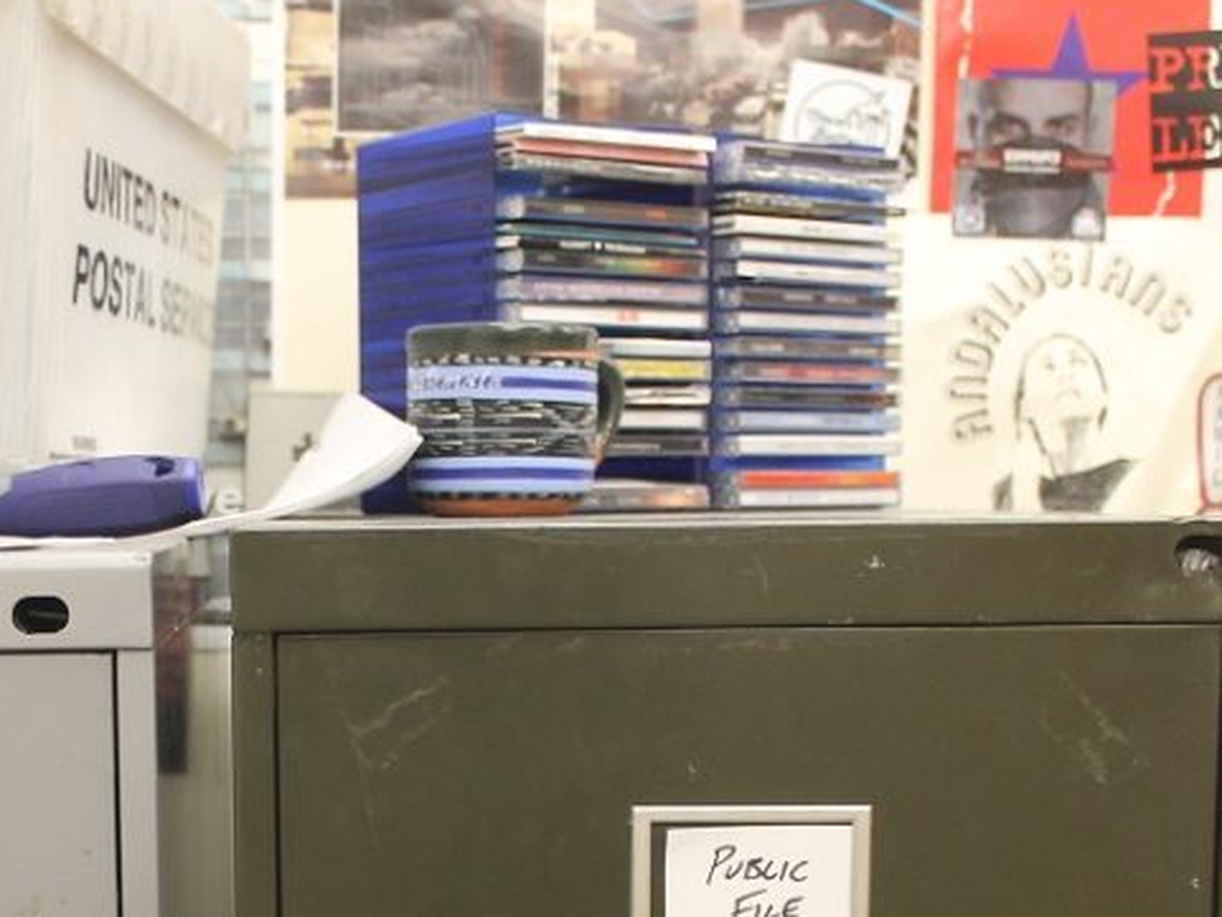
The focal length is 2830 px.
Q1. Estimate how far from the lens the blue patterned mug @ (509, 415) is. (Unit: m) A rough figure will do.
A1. 1.15

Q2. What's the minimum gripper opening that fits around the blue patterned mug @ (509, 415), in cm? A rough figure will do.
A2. 9

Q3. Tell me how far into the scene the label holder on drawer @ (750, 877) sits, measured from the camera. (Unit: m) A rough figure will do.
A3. 1.02

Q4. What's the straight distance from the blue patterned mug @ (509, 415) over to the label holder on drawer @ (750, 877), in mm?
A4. 236

